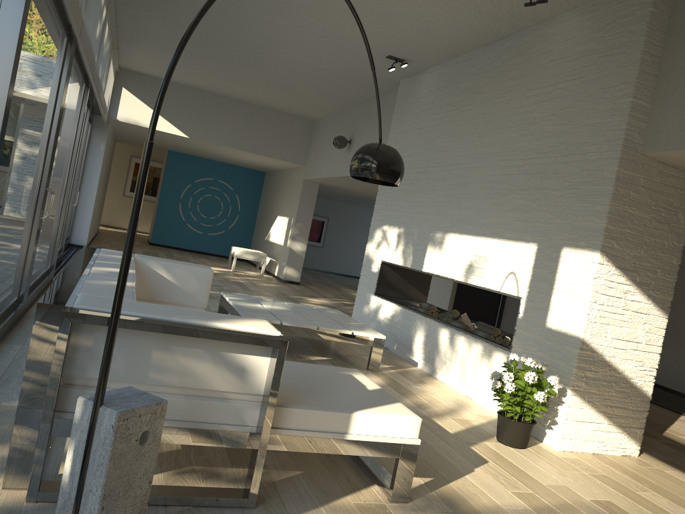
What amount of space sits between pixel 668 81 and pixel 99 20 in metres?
4.81

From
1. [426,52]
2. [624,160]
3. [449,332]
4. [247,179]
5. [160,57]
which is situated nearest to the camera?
[624,160]

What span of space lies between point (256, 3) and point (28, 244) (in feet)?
9.88

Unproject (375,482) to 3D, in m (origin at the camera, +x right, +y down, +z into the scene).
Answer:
(0.15, 1.04, 2.65)

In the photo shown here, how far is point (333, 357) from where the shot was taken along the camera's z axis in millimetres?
5210

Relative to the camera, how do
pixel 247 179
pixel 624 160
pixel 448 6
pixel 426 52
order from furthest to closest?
1. pixel 247 179
2. pixel 426 52
3. pixel 448 6
4. pixel 624 160

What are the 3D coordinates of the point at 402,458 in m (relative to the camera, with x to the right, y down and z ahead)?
(0.25, 0.88, 2.50)

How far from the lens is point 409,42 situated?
5.81 metres

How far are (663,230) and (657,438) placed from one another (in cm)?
182

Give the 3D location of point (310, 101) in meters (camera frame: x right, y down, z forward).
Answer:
(-0.51, -2.34, 9.39)

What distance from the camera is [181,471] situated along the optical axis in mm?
2394

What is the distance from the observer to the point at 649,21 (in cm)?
370

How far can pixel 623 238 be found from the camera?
12.4 feet

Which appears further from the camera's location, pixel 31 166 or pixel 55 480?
pixel 31 166

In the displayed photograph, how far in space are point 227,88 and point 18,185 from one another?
659 centimetres

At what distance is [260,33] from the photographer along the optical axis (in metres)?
6.46

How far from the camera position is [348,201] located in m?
14.7

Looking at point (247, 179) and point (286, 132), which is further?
point (247, 179)

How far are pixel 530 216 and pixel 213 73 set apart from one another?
599 centimetres

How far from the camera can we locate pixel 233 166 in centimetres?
1394

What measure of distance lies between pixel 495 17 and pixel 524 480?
356cm

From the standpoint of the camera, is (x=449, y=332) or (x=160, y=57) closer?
(x=449, y=332)

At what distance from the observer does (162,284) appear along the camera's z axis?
4.03 m
